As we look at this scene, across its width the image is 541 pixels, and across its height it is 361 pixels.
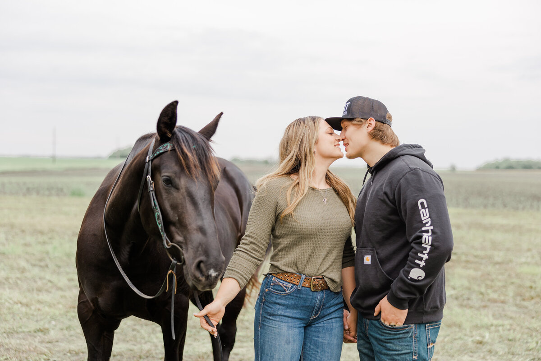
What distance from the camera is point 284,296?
2.18 metres

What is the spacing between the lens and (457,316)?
18.6 ft

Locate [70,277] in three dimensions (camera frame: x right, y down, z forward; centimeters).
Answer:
(-315, 152, 700)

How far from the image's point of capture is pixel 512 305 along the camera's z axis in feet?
20.4

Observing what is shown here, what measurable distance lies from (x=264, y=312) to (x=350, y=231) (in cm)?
62

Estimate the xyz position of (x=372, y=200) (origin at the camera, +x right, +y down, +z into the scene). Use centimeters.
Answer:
(49, 9, 215)

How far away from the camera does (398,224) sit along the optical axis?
6.88ft

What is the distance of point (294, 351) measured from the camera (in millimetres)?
2162

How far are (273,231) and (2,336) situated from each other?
12.7 ft

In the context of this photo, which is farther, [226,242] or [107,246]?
[226,242]

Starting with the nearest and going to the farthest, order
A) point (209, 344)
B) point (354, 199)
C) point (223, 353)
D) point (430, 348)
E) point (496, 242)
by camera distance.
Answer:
point (430, 348) < point (354, 199) < point (223, 353) < point (209, 344) < point (496, 242)

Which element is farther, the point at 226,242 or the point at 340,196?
the point at 226,242

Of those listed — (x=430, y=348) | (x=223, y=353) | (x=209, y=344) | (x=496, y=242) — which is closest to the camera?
(x=430, y=348)

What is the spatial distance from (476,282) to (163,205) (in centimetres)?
672

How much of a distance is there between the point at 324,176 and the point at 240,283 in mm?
726

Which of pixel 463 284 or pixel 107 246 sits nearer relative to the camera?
pixel 107 246

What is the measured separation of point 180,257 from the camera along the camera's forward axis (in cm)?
212

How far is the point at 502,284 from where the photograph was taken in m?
7.28

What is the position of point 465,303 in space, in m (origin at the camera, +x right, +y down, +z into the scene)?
(2.75, 1.73, 6.29)

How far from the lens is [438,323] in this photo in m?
2.14

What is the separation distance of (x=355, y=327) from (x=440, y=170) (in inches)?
2205

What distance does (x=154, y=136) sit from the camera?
2461mm

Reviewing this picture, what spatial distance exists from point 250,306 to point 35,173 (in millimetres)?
37254
